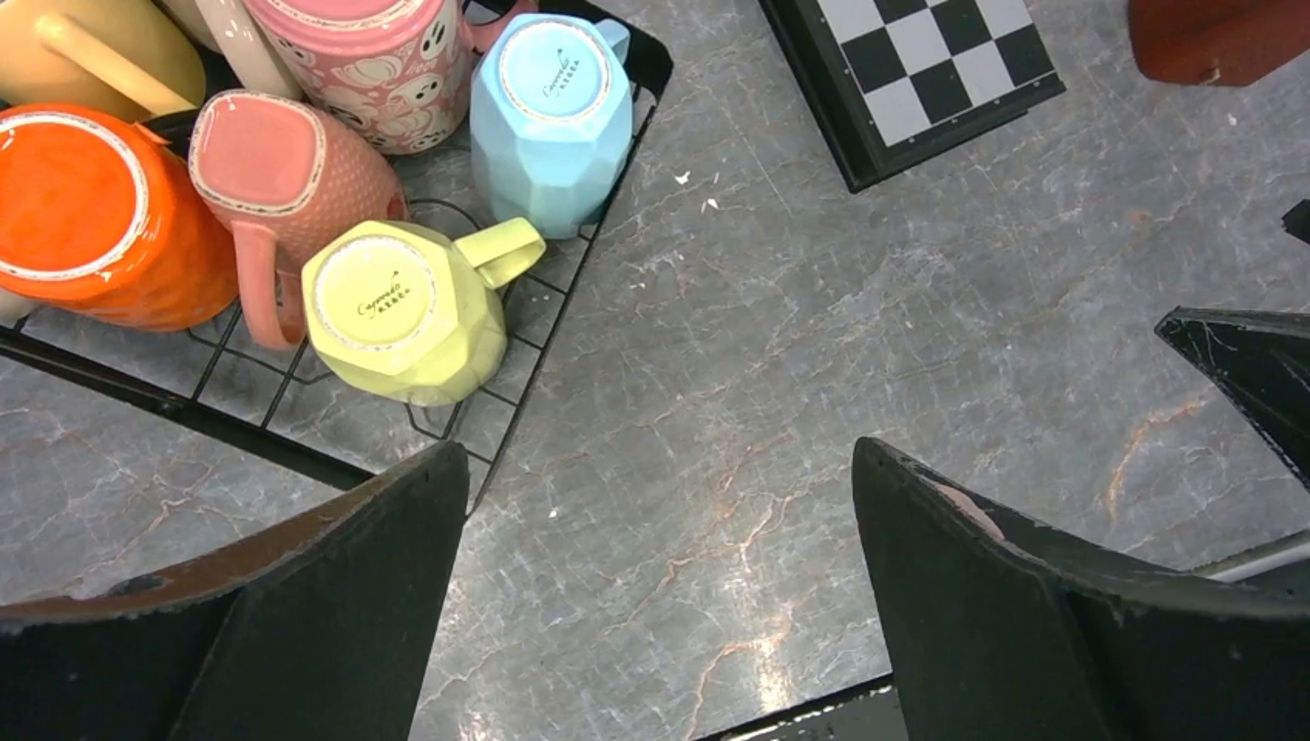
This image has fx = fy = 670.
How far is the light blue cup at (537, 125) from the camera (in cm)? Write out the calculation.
Physical size ≈ 7.2 cm
Edge pixels: (470, 125), (632, 125)
Apparent size = 632 - 470 = 162 px
Distance from the camera = focal length · physical size / apparent size = 670 · 7.2 / 162 = 29.8 cm
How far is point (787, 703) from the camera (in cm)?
42.9
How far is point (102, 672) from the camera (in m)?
0.053
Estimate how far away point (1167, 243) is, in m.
0.505
